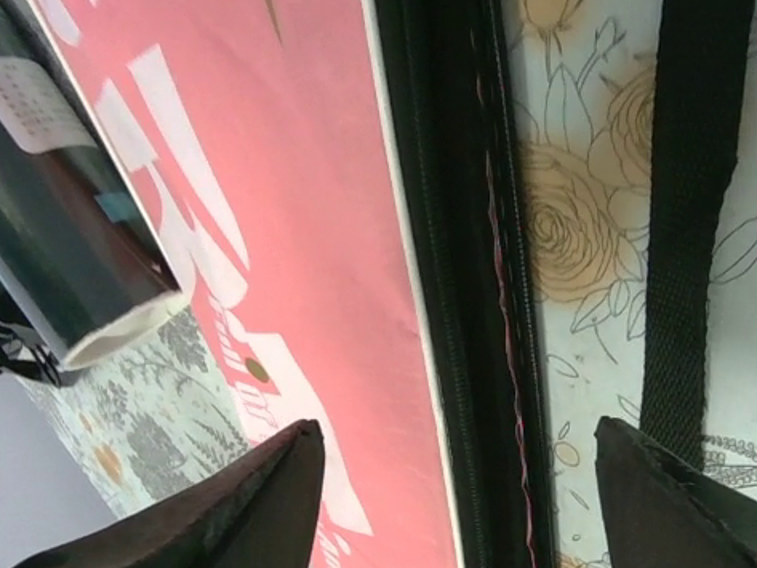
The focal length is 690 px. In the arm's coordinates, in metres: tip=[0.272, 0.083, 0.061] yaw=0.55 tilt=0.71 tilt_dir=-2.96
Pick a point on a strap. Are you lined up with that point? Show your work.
Strap: pixel (711, 4)
Where the gripper would land if lowered vertically: (592, 317)
Offset right in the image: about 0.019 m
Offset up in the image: about 0.079 m
Image right, in the arm's axes = (cos(yaw), sin(yaw)) = (cos(0.55), sin(0.55)) = (0.853, 0.523)
Image up, in the arm's axes = (-sin(yaw), cos(yaw)) = (-0.523, 0.853)
Move = offset right * image right + offset up * image up = 0.019 * (0.853, 0.523) + 0.079 * (-0.523, 0.853) = (-0.025, 0.077) m
Goal = tip + move = (0.272, 0.083) + (-0.025, 0.077) = (0.247, 0.160) m
Length of the move = sqrt((-0.025)^2 + 0.077^2) = 0.081 m
Lined up (within 0.02 m)? 0.081 >= 0.02, so no
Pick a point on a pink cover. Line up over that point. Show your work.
Pink cover: pixel (212, 45)
Where the gripper would land if lowered vertically: (592, 317)
Offset right in the image: about -0.102 m
Offset up in the image: about 0.060 m
Image right, in the arm's axes = (cos(yaw), sin(yaw)) = (cos(0.55), sin(0.55)) = (0.853, 0.523)
Image up, in the arm's axes = (-sin(yaw), cos(yaw)) = (-0.523, 0.853)
Move = offset right * image right + offset up * image up = -0.102 * (0.853, 0.523) + 0.060 * (-0.523, 0.853) = (-0.118, -0.002) m
Goal = tip + move = (0.272, 0.083) + (-0.118, -0.002) = (0.154, 0.081) m
Length of the move = sqrt((-0.118)^2 + (-0.002)^2) = 0.118 m
Lined up to begin with (within 0.02 m)? 0.118 >= 0.02, so no
